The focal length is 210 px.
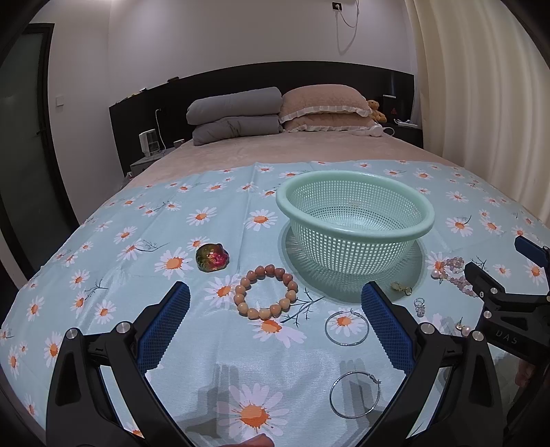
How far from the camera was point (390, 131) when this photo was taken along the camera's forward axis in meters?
1.118

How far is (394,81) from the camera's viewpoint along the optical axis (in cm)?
140.6

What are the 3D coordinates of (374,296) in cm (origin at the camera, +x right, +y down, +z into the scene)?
(4.9, 3.6, 9.2)

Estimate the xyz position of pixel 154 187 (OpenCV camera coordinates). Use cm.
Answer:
(-40.0, -12.1, 62.1)

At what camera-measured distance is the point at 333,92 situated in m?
1.223

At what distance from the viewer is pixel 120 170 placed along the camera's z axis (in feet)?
5.632

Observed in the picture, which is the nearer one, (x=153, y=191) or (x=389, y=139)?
(x=153, y=191)

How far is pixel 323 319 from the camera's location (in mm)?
196

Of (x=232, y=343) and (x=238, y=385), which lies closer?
(x=238, y=385)

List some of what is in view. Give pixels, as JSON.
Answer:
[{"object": "pink bead strand", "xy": [454, 272]}, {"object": "wooden bead bracelet", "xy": [265, 291]}, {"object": "pearl earring", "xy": [464, 329]}]

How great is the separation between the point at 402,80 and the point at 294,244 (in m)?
2.124

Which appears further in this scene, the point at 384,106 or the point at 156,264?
the point at 384,106

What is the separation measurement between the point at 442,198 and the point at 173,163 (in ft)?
3.380

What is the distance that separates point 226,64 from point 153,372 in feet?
6.390

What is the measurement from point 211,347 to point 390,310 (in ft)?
0.549

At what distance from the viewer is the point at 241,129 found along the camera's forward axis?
4.144 ft

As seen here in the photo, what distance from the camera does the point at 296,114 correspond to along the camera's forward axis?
127.8 cm

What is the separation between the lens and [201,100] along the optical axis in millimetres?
1189
